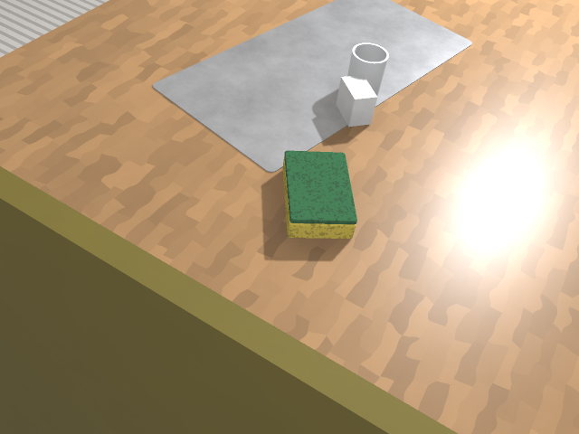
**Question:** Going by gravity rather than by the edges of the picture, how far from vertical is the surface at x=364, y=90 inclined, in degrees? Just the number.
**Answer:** 90

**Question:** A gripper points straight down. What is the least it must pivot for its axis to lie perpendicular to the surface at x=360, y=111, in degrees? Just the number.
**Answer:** 90

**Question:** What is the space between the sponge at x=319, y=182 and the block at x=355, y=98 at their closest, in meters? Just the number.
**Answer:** 0.086

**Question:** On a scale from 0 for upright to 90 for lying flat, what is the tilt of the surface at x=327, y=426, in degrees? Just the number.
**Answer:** 0

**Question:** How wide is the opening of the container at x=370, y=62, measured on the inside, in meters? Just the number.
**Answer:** 0.043

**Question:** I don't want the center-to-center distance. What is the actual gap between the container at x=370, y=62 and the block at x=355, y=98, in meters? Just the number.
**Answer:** 0.004

